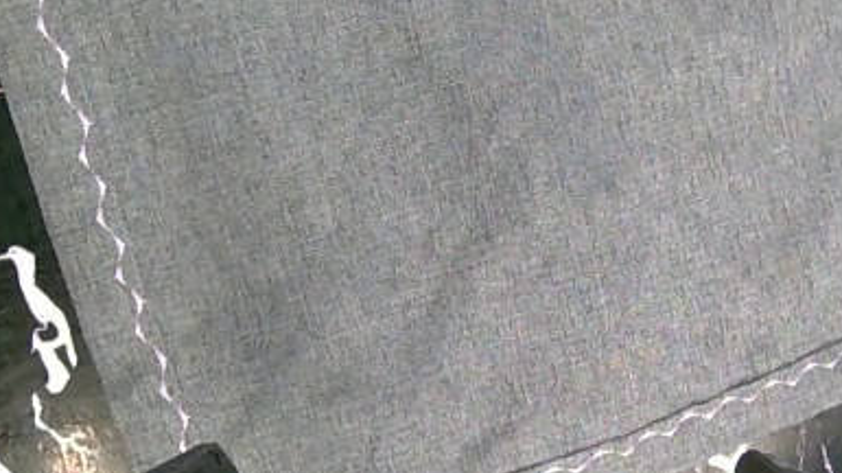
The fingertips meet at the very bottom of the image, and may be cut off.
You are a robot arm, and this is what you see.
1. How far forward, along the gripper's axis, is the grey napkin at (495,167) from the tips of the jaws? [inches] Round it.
About 8 inches.
